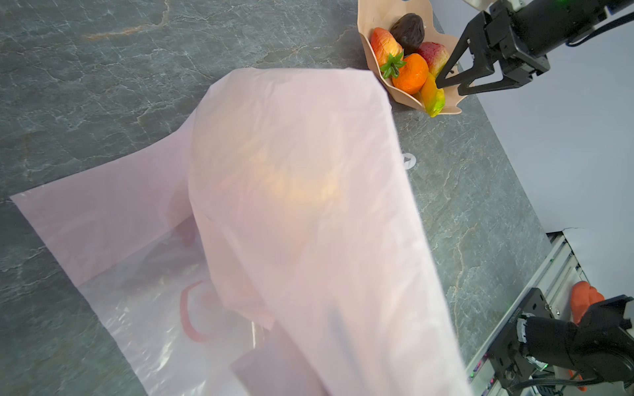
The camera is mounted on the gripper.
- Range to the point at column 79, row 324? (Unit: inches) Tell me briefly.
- The depth is 6.8in.
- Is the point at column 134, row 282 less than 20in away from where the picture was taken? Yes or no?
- yes
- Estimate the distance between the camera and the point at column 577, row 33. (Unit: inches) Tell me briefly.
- It's roughly 9.2in from the lens.
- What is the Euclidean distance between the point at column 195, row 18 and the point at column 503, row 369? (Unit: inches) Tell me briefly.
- ~25.0in
